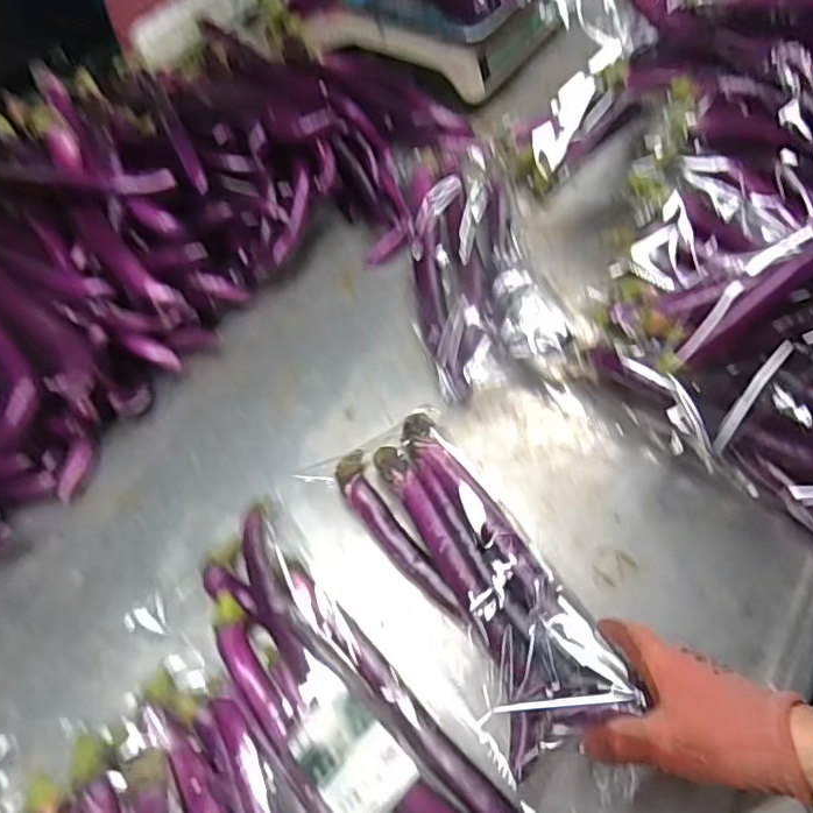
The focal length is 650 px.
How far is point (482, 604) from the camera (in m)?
0.50
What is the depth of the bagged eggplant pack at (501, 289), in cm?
72.9
